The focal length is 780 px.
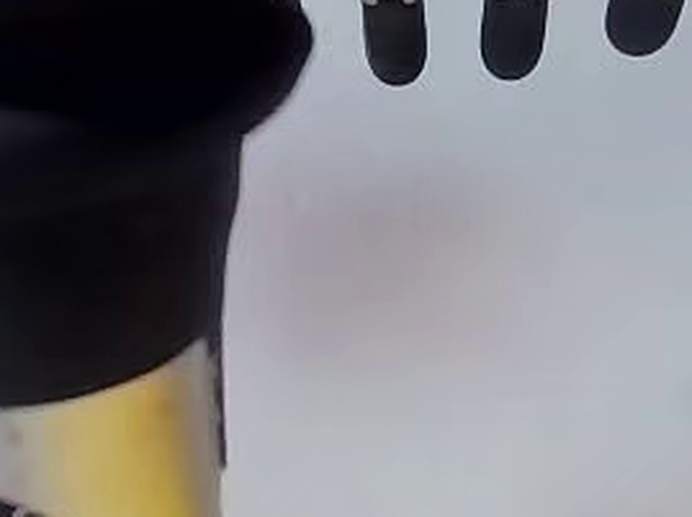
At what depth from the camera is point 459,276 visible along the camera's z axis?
330 millimetres

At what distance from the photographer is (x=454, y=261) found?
13.05 inches

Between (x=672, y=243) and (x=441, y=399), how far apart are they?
0.152 meters

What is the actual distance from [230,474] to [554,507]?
0.132 metres

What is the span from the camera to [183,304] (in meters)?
0.059

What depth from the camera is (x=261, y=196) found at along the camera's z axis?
312 mm

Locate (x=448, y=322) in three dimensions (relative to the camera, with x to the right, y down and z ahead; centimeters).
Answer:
(4.3, 2.7, 32.2)

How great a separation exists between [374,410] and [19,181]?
262 millimetres

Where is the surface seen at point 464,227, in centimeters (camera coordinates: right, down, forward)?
(5.2, -1.3, 33.8)

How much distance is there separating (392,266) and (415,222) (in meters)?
0.023

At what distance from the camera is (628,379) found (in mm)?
342

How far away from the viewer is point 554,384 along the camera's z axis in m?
0.328

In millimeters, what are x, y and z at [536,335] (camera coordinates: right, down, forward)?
(82, 33, 333)

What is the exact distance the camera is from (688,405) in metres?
0.348

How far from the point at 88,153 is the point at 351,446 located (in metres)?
0.258

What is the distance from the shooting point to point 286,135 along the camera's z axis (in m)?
0.324

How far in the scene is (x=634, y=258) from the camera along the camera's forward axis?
1.189ft

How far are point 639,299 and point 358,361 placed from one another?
5.64 inches
